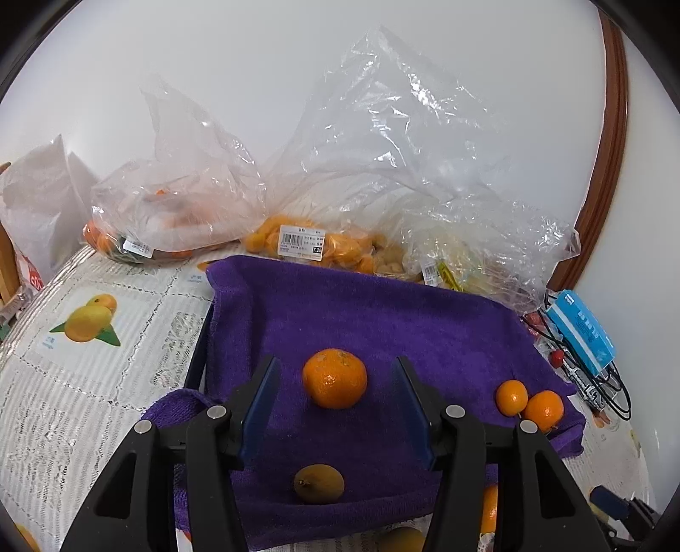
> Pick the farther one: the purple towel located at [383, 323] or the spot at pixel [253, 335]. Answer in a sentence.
The purple towel located at [383, 323] is the farther one.
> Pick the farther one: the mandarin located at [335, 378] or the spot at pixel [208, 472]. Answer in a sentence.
The mandarin located at [335, 378] is the farther one.
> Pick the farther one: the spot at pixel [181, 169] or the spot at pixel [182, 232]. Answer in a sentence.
The spot at pixel [182, 232] is the farther one.
